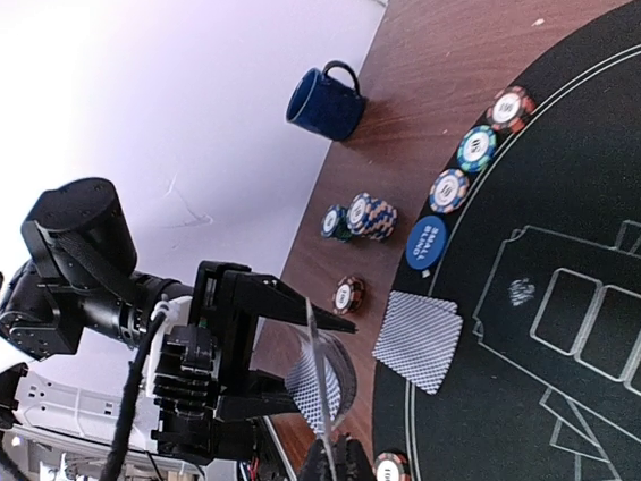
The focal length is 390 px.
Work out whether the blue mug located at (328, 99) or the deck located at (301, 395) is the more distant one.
It's the blue mug.
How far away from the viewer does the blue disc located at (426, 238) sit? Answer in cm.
Roughly 32.3 cm from the viewpoint.
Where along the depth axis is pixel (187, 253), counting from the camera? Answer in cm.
The camera is 62.9 cm from pixel (187, 253).
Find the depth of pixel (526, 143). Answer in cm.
It's 25.2 cm away.
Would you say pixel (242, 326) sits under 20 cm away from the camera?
No
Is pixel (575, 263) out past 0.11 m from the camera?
Yes
